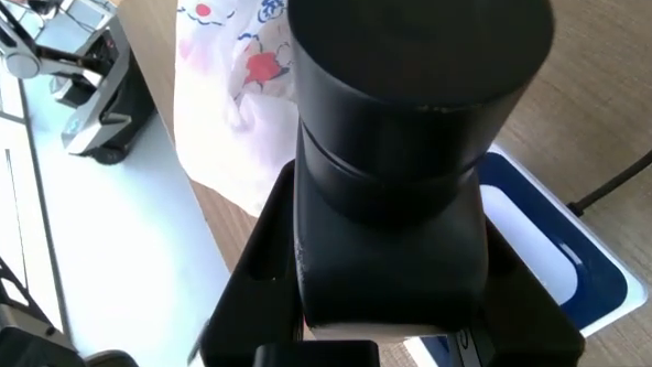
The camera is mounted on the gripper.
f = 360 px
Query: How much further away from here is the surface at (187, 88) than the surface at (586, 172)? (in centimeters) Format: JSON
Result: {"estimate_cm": 9.7}
